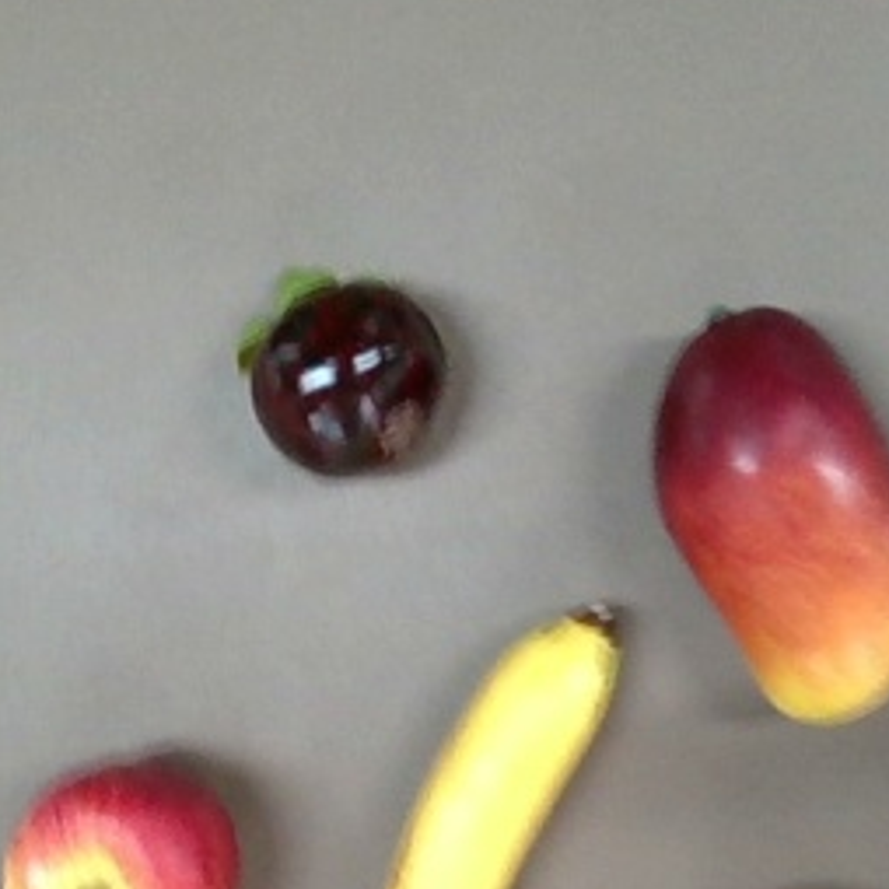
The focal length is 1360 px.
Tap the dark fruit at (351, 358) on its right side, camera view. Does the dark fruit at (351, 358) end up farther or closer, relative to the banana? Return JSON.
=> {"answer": "farther"}
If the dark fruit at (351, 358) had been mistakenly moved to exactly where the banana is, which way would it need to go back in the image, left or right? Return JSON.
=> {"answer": "left"}
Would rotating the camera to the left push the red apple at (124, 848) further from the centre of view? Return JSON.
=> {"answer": "no"}
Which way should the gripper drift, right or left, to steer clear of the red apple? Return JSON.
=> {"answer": "right"}
